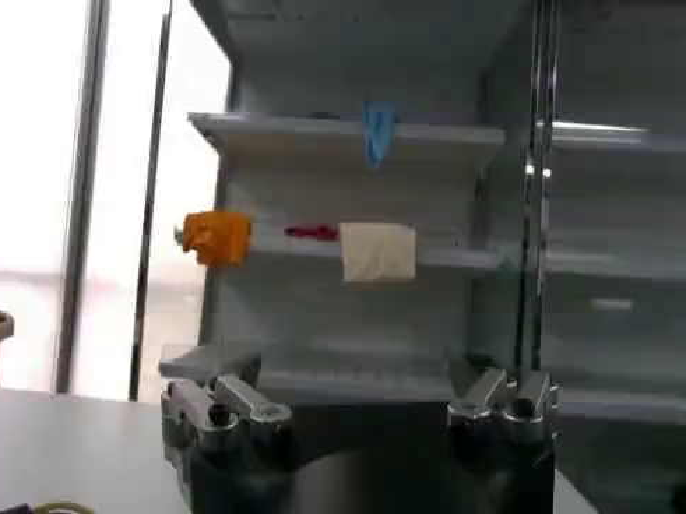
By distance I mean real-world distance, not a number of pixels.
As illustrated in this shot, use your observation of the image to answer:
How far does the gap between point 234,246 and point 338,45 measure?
0.80 m

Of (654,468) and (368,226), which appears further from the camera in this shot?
(654,468)

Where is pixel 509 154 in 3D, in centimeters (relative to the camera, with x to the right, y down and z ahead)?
(44.7, -27.6, 124.6)

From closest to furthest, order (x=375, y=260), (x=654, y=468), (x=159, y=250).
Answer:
(x=375, y=260) < (x=654, y=468) < (x=159, y=250)

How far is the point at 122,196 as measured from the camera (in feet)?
6.33

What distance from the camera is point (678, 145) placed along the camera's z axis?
47.40 inches

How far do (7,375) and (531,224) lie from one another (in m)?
2.15

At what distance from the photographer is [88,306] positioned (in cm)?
191.7

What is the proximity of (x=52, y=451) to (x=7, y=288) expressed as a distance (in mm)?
1858

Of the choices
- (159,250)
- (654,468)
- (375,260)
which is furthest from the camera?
(159,250)

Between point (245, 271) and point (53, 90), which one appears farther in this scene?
point (53, 90)

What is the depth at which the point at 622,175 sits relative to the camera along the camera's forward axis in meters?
1.47

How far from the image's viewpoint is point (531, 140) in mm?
1098

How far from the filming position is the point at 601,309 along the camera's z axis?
1521 mm

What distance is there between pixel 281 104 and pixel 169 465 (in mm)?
1420

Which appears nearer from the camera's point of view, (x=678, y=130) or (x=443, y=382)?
(x=443, y=382)

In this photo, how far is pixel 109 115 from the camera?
6.420 feet

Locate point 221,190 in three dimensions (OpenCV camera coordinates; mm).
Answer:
(-437, -238, 1672)

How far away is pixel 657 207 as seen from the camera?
1505 millimetres

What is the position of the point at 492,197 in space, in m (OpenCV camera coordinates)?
(0.447, -0.177, 1.385)

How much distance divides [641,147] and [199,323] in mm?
1451

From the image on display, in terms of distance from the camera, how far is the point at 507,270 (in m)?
1.21

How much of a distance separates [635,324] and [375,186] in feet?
3.22
